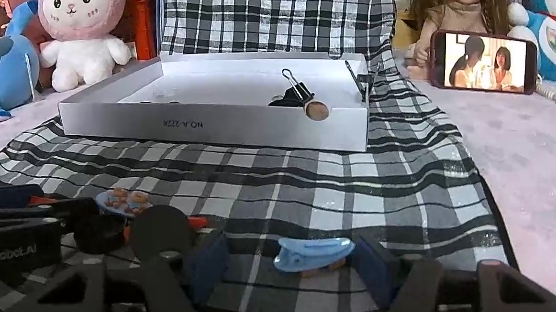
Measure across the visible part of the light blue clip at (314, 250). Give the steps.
Physical size ≈ 1.4 cm
Opposite edges: (314, 240), (314, 269)
Size in the image = 269 - 240 = 29 px
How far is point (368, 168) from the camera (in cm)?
25.4
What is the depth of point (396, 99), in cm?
38.1
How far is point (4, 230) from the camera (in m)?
0.10
